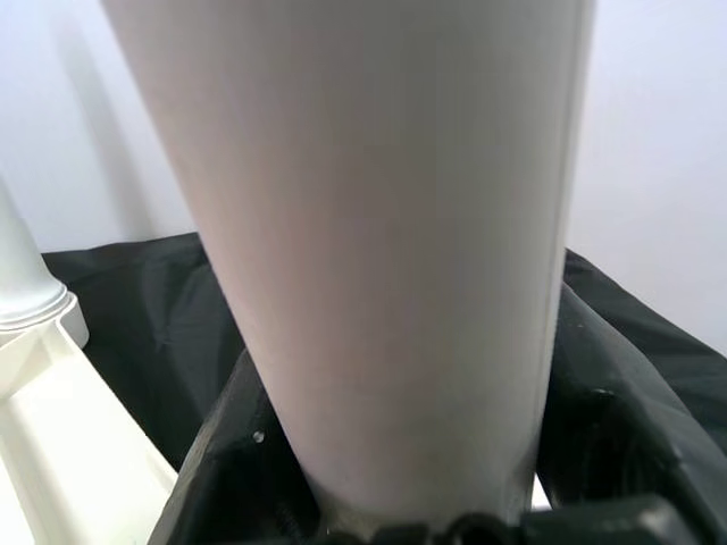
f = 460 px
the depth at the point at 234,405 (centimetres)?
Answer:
6.4 cm
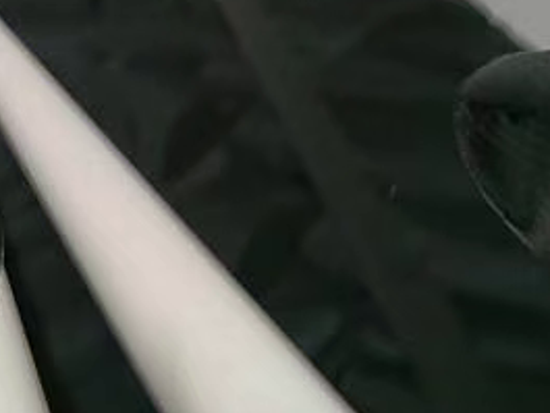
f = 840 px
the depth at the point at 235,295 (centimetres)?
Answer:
20.7 cm
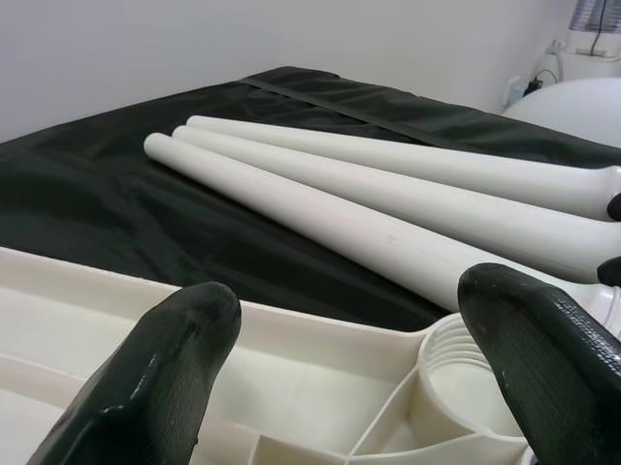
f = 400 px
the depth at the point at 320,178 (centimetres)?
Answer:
28.8 cm
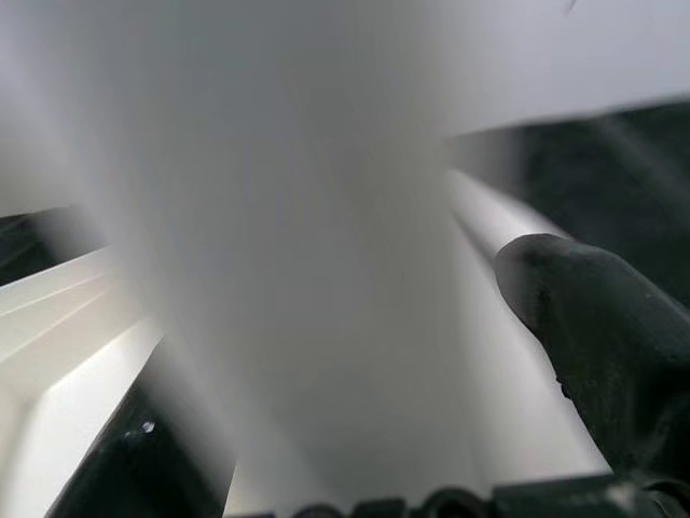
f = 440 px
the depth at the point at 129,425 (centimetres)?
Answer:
6.6 cm
